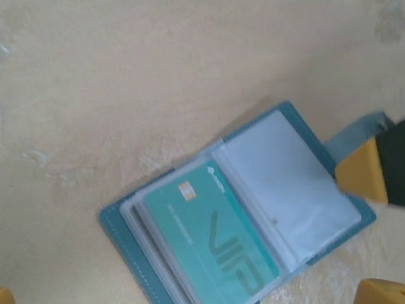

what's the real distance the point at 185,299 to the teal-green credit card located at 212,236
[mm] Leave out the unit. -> 41
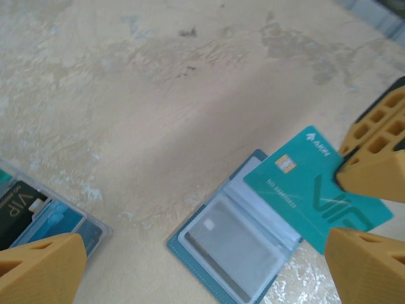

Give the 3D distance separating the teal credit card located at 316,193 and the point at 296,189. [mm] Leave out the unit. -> 13
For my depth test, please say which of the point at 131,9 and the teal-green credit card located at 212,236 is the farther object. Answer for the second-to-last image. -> point at 131,9
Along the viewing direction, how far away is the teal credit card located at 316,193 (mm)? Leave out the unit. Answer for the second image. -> 156
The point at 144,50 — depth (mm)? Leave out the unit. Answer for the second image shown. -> 363
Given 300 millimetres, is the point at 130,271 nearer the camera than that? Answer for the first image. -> yes
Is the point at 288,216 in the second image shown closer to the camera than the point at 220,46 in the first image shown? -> yes
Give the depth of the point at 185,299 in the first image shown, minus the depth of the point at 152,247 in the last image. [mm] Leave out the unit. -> -38
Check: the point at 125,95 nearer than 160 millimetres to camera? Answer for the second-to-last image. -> no
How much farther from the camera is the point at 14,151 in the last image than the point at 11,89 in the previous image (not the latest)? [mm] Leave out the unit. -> 48
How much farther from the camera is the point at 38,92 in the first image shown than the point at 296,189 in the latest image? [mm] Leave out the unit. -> 71
